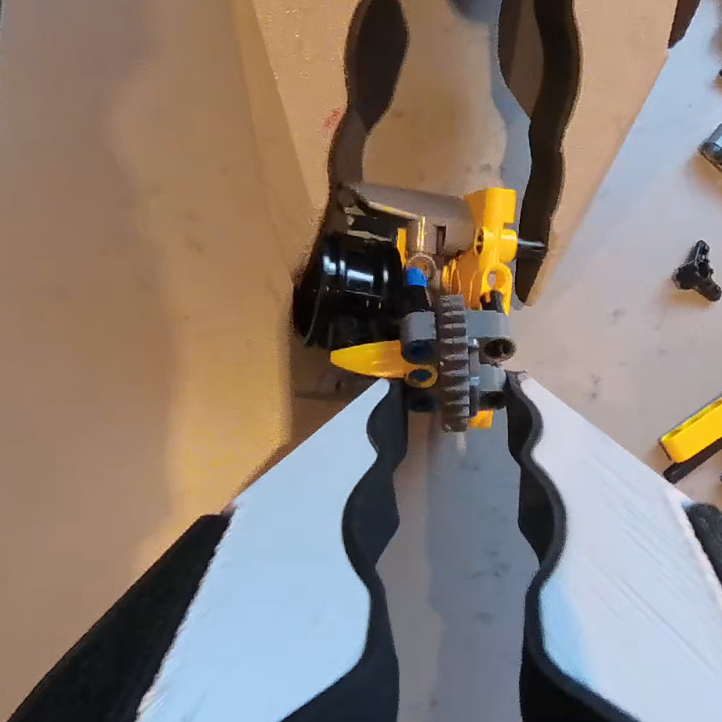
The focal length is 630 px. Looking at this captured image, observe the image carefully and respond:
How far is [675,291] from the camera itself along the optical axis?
0.603ft

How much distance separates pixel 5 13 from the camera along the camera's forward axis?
202 mm

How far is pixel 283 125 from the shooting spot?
0.135 m

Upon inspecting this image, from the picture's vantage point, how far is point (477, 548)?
0.176 metres

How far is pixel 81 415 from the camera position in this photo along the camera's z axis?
0.613ft

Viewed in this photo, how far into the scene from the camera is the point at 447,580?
176 mm

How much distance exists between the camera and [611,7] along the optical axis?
13.1 centimetres

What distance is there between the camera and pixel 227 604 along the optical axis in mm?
79

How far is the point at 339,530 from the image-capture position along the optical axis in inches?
3.54
